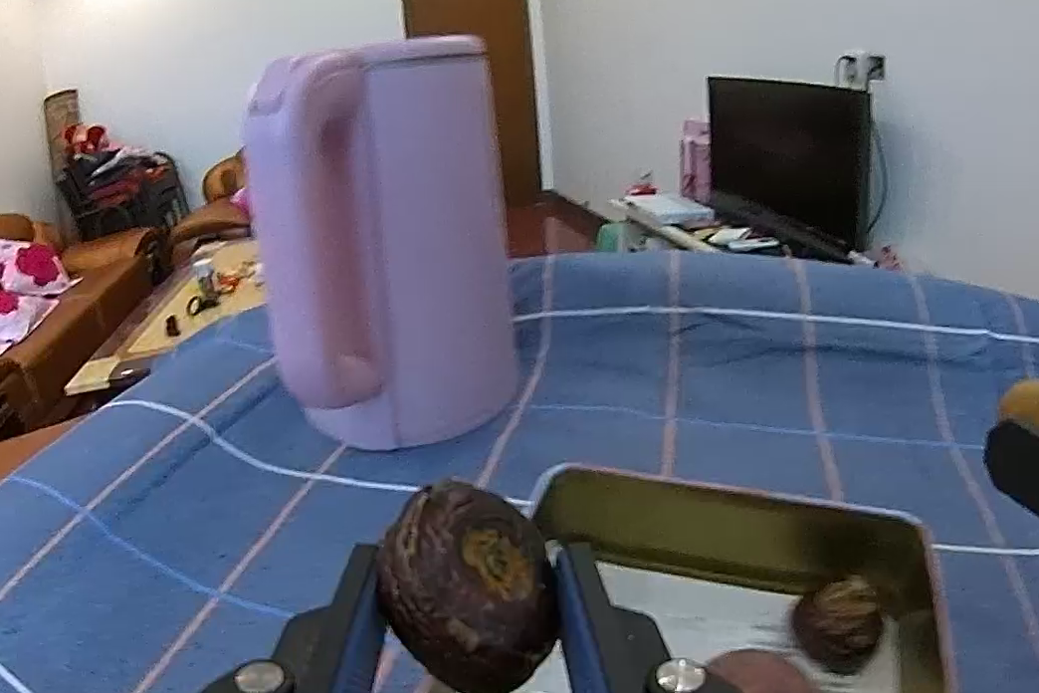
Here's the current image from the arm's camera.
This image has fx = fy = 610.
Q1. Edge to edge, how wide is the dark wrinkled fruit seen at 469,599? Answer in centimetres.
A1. 4 cm

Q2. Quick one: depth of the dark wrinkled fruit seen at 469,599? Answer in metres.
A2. 0.10 m

